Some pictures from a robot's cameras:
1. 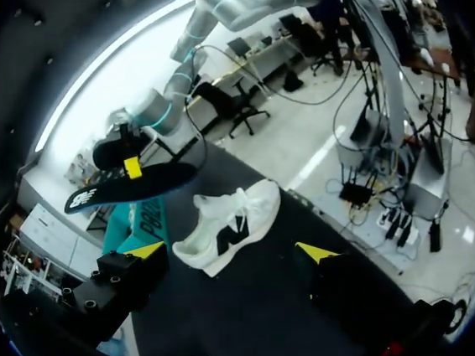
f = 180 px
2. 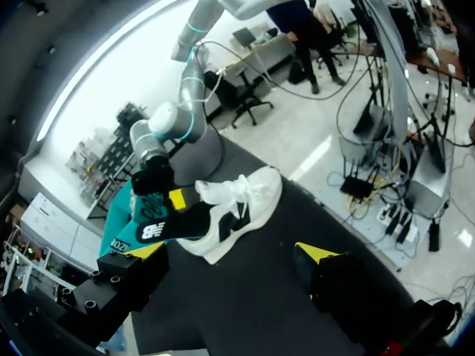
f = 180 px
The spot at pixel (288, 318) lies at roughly nine inches from the camera.
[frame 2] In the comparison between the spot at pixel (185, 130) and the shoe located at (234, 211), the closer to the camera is the shoe located at (234, 211).
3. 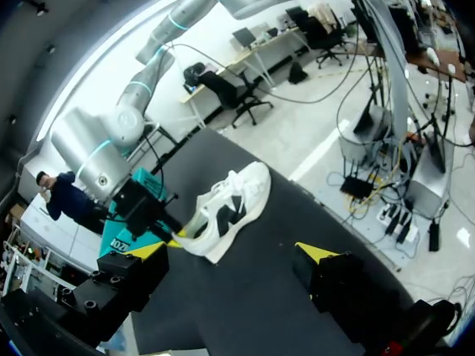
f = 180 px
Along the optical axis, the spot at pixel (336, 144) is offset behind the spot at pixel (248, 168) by thirty-five inches.
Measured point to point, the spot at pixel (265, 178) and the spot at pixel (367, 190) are thirty-two inches apart.
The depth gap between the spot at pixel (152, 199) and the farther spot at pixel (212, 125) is one hundred thirteen inches.
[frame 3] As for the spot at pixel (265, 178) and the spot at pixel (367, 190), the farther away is the spot at pixel (367, 190).
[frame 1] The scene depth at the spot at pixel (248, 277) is fourteen inches.
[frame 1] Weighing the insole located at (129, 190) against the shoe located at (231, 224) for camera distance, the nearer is the insole.
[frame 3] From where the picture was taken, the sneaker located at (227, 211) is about sixteen inches away.
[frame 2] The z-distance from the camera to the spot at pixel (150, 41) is eighty-four inches.
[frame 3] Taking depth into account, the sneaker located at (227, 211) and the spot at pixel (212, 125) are one hundred eighteen inches apart.
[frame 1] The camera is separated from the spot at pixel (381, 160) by thirty-four inches.
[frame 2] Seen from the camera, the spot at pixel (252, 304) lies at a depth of eleven inches.
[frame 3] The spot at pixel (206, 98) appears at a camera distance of one hundred twenty-three inches.
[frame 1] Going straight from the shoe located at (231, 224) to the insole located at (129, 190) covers nine inches.
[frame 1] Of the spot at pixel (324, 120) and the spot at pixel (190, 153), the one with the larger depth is the spot at pixel (324, 120).
